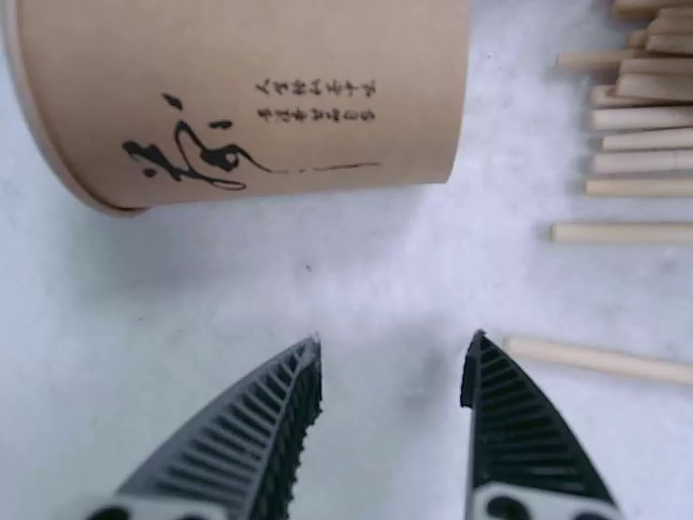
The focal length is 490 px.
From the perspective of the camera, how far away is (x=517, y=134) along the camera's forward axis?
6.12 inches

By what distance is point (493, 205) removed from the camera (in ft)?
0.509

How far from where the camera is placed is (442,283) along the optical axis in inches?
6.14

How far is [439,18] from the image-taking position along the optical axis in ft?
0.304

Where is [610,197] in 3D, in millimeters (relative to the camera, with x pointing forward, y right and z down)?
(148, 80, -19)

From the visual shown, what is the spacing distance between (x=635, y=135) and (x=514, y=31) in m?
0.050

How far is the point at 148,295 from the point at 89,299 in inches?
0.89

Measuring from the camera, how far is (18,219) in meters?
0.185

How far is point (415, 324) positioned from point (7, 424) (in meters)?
0.154

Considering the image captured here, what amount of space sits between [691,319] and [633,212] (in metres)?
0.034

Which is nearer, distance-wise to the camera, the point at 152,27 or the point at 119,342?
the point at 152,27

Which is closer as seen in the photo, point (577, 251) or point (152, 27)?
point (152, 27)

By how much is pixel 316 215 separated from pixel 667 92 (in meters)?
0.107

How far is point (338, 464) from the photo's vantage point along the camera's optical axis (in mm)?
154

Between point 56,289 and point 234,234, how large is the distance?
0.070 metres

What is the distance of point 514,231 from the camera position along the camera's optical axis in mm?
153

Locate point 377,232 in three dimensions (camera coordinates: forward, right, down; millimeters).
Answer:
(162, 10, -10)

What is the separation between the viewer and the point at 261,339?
0.163 meters

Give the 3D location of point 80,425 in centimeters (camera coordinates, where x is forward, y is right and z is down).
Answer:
(17.4, -9.4, 5.8)

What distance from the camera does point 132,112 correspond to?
9.5 centimetres

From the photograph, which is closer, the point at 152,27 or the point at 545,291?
the point at 152,27
